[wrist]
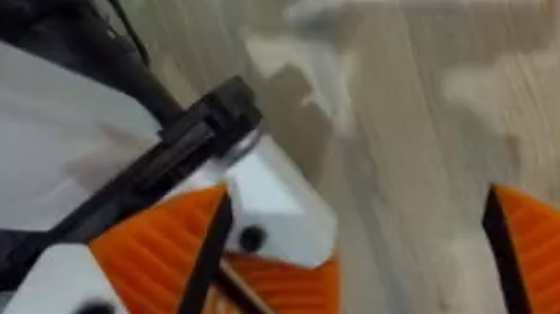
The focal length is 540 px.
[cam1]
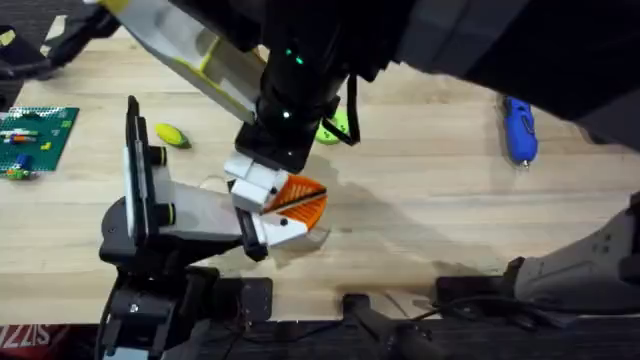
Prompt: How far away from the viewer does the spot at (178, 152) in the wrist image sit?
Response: 19.4cm

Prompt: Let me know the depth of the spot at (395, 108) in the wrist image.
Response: 37.1cm

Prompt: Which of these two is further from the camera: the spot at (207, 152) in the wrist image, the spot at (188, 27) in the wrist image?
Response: the spot at (188, 27) in the wrist image

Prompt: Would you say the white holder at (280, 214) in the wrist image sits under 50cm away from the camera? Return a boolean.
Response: true

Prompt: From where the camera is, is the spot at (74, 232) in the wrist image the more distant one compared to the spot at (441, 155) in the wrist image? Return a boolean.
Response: false

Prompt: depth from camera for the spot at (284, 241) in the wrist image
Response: 21.8cm

